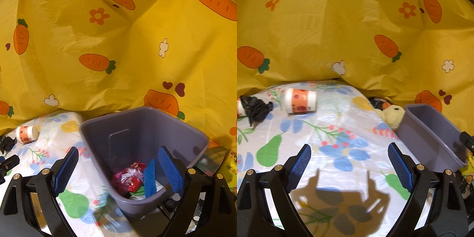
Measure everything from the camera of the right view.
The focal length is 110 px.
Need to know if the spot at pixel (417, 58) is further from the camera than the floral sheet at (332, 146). yes
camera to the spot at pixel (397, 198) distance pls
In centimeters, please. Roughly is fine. About 16 centimeters.
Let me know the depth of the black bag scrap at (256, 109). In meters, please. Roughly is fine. Looks like 0.20 meters.
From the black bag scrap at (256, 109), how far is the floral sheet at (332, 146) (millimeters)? ~227 millimeters
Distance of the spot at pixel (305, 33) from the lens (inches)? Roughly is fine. Roughly 8 inches.
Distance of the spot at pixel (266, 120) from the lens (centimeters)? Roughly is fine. The depth is 23 centimeters.
